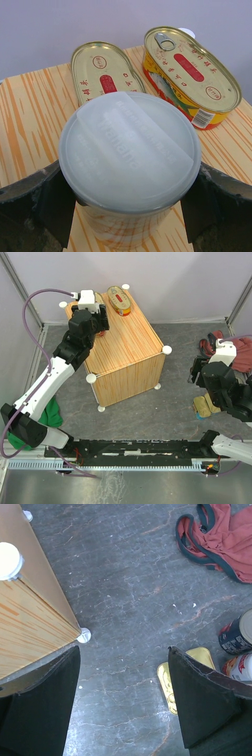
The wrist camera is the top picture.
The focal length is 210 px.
which one closer to camera, the tall white-lidded can seen at <129, 142> or the wood-grain counter seen at <24, 126>?
The tall white-lidded can

Where along the depth axis is the surface at <218, 189>, counting from the camera?
7.5 centimetres

What's the camera depth reading for the surface at <235, 195>?
6.4 centimetres

How far apart are the tall white-lidded can seen at <129, 142> and the wood-grain counter seen at <24, 126> in real space, point to point?
17.4 centimetres

Distance from camera to the surface at <125, 216>: does it exceed 4 centimetres?
Yes

